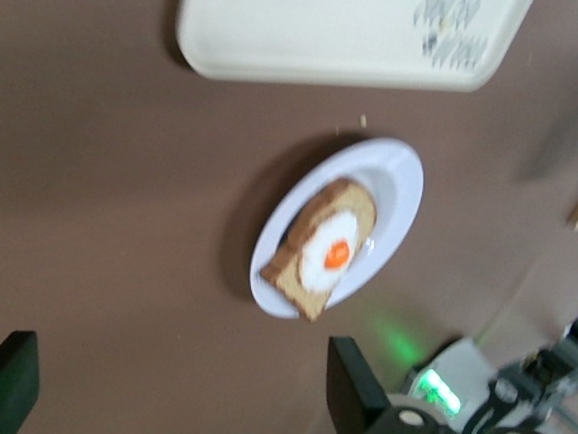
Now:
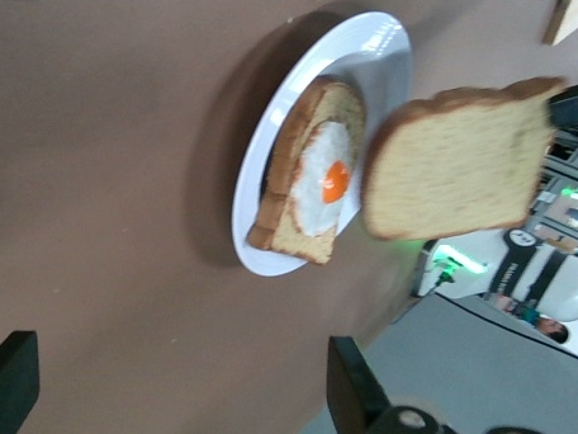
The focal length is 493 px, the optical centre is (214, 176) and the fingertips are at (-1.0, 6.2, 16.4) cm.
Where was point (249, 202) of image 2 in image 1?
[270, 246]
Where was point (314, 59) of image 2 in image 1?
[348, 160]
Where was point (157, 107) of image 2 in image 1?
[226, 155]
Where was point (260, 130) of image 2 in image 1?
[292, 195]
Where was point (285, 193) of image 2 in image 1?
[298, 247]
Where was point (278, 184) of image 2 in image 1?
[294, 240]
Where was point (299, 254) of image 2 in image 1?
[294, 301]
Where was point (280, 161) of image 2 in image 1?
[301, 224]
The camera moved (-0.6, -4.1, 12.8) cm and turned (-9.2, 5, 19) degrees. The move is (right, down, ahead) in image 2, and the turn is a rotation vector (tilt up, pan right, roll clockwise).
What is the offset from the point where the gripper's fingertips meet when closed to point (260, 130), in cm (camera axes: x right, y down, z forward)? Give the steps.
Match in image 1: (292, 195)
Lens distortion: small
Corrected for the turn = (292, 195) rotated by (9.2, -5, -19) degrees = (239, 98)
Parallax in y = 98 - 130 = -32 px
Pixels from centre = 98 - 176 = -78 px
Depth = (focal length · move down - pixels from centre · move ahead) / parallax = (493 · (-4.1) - (-78) · 12.8) / (-32) = (-2021.3 - (-998.4)) / (-32) = -1022.9 / (-32) = 32.0 cm
Right of the camera = (x - centre x) · depth / focal length = (260 - 214) · 32.0 / 493 = 3.0 cm
Down from the camera = (y - centre y) · depth / focal length = (130 - 176) · 32.0 / 493 = -3.0 cm
From the fingertips = (right, down, depth) - fingertips = (3.0, -3.0, 32.0) - (-1.0, 6.2, 16.4) = (4.0, -9.2, 15.6) cm
Between the fingers? no
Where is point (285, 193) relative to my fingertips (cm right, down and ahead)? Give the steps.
Match in image 1: (298, 247)
Lens distortion: small
Corrected for the turn = (298, 247) rotated by (9.2, -5, -19) degrees = (260, 145)
Parallax in y = 145 - 193 = -48 px
Pixels from centre = 145 - 176 = -31 px
Depth = (focal length · move down - pixels from centre · move ahead) / parallax = (493 · (-4.1) - (-31) · 12.8) / (-48) = (-2021.3 - (-396.8)) / (-48) = -1624.5 / (-48) = 33.8 cm
Right of the camera = (x - centre x) · depth / focal length = (285 - 214) · 33.8 / 493 = 4.9 cm
Down from the camera = (y - centre y) · depth / focal length = (193 - 176) · 33.8 / 493 = 1.2 cm
From the fingertips = (right, down, depth) - fingertips = (4.9, 1.2, 33.8) - (-1.0, 6.2, 16.4) = (5.9, -5.0, 17.4) cm
Between the fingers? no
